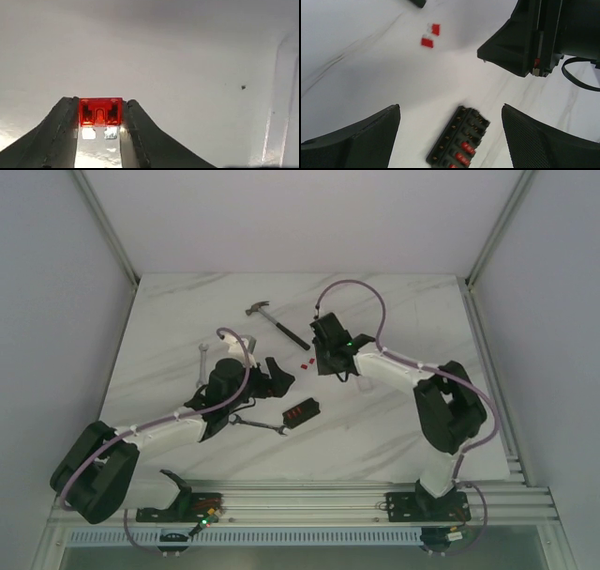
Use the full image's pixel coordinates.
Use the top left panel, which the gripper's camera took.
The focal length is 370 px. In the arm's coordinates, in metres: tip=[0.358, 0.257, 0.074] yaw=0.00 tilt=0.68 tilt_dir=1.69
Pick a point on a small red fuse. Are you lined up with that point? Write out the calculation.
Small red fuse: at (99, 112)
Where the gripper would land if lowered straight down: (91, 106)
Gap right in the picture ≈ 0.004 m
Gap up in the picture ≈ 0.001 m
Picture right, in the arm's axes = (cos(yaw), sin(yaw)) = (cos(0.00), sin(0.00)) = (1.000, 0.000)
Picture up, in the arm's axes = (-sin(yaw), cos(yaw)) = (0.000, 1.000)
Move = gap right · picture right + gap up · picture up = 0.004 · (1.000, 0.000) + 0.001 · (0.000, 1.000) = (0.004, 0.001) m
Target = tip + move = (0.358, 0.257) + (0.004, 0.001) = (0.362, 0.258) m
Distance to move = √(0.004² + 0.001²) = 0.004 m
Lined up (within 0.02 m)? 0.004 < 0.02, so yes
